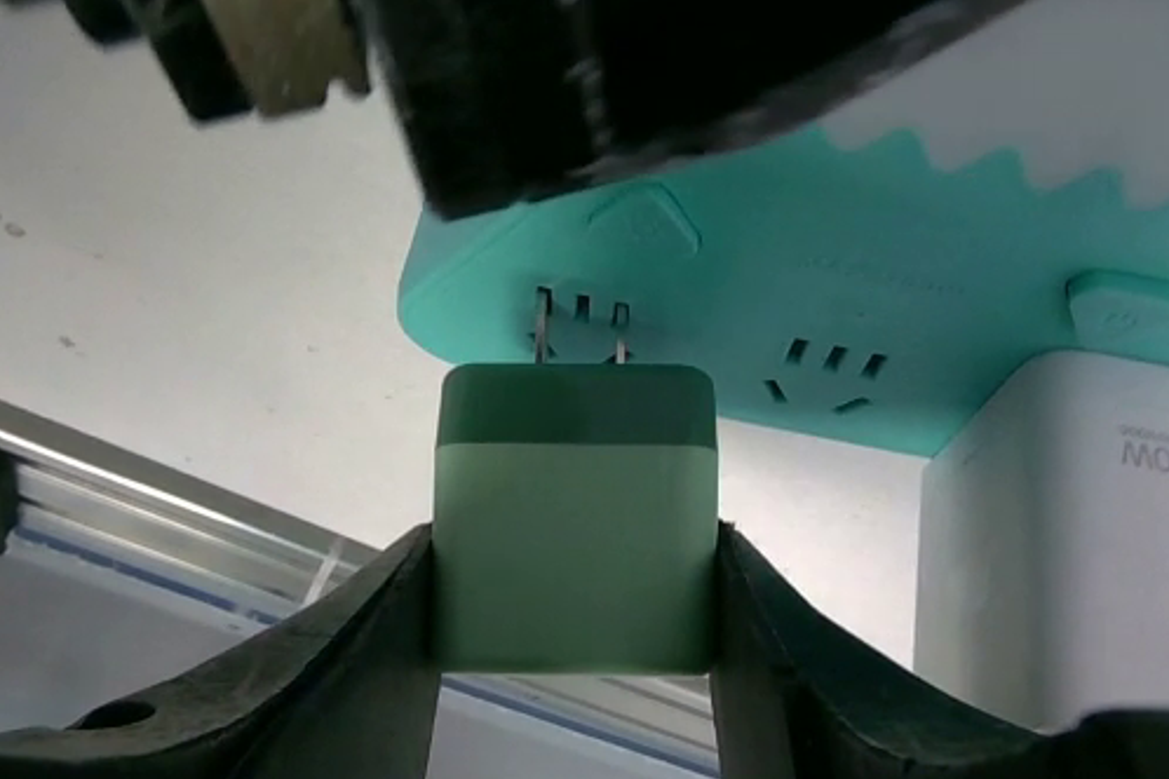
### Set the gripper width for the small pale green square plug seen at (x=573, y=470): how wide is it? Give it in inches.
~1.6 in

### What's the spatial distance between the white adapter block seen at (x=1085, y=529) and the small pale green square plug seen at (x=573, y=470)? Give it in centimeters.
~7.2 cm

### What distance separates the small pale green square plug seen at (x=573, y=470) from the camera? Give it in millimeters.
~133 mm

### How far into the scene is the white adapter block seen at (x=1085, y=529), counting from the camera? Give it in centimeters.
~12.8 cm

